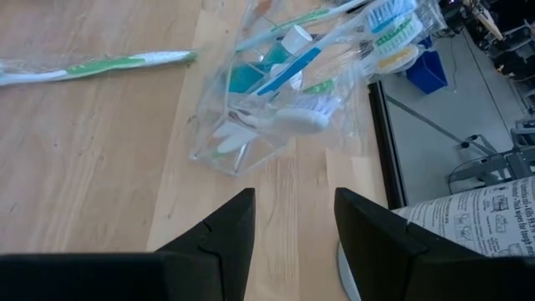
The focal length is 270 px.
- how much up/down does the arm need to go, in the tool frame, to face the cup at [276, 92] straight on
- up by 1.0 in
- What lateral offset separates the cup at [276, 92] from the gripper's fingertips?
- left by 0.2 in
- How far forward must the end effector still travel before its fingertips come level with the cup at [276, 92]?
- 4.8 in
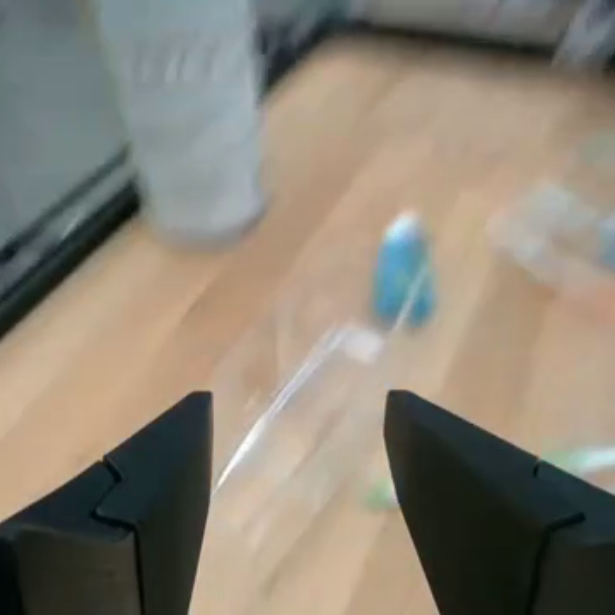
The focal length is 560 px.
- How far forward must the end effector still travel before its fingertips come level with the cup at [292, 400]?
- 8.5 in
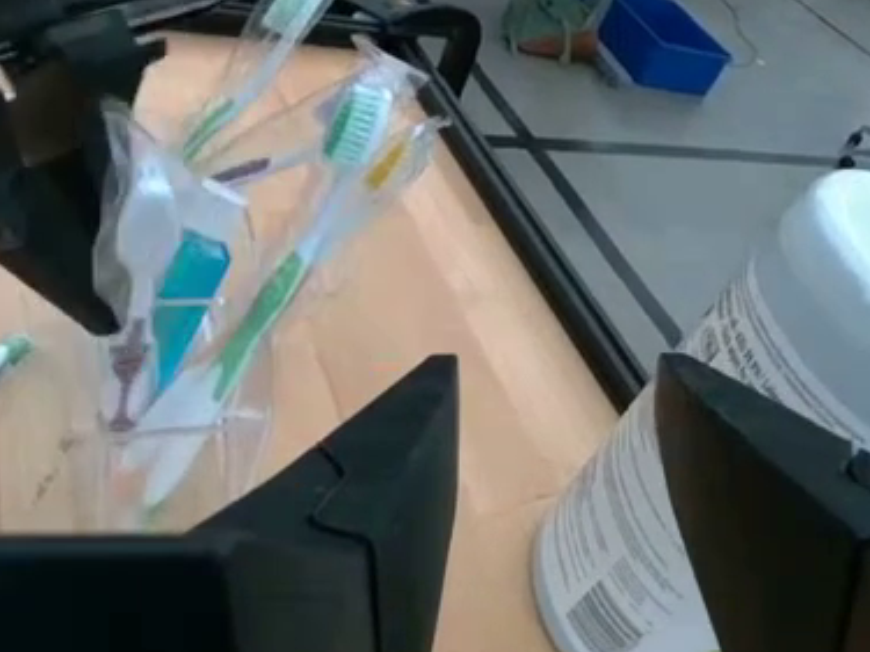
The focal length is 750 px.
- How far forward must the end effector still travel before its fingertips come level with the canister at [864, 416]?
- 2.8 in
